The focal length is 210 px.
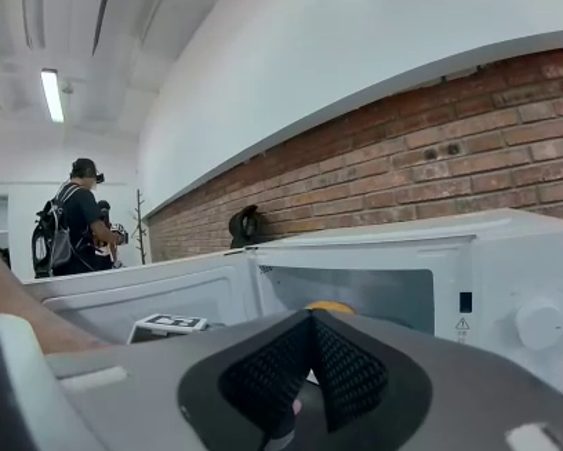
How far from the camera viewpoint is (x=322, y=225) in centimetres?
85.4

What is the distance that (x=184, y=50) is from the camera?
1.818 meters

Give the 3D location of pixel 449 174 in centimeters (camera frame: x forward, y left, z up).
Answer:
(48.5, -49.4, 14.8)

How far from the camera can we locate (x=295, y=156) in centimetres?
92.9

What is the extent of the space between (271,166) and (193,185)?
2.903 feet

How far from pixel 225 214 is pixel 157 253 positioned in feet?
8.443

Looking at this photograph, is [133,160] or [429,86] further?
[133,160]

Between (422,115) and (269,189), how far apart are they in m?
0.780

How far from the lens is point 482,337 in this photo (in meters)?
0.129

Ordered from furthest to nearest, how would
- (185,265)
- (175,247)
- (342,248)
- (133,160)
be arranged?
(133,160) > (175,247) > (185,265) > (342,248)

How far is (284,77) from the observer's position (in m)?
0.759

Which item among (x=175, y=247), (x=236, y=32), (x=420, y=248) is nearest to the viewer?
(x=420, y=248)

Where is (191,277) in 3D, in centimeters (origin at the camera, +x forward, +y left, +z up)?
(31.0, 13.8, -8.0)

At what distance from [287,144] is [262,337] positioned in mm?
982

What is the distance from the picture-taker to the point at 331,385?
0.268ft

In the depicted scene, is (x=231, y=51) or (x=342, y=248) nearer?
(x=342, y=248)

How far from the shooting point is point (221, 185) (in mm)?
1461

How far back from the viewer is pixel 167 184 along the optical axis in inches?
81.41

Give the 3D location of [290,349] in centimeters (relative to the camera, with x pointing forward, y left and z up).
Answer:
(8.9, -0.3, -5.7)

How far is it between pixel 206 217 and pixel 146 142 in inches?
95.27

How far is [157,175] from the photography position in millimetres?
2416

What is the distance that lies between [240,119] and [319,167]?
0.515 meters

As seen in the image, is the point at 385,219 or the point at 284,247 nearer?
the point at 284,247
